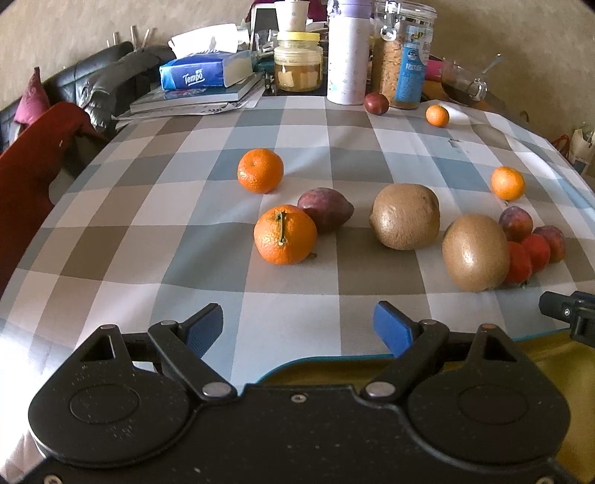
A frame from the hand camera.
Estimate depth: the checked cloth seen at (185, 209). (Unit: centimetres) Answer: about 24.1 centimetres
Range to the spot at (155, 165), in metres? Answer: about 0.296 metres
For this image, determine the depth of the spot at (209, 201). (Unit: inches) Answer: about 9.7 inches
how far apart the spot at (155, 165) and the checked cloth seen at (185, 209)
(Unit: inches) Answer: about 4.3 inches
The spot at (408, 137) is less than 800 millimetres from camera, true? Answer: yep
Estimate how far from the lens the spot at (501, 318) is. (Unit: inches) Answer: about 6.4 inches
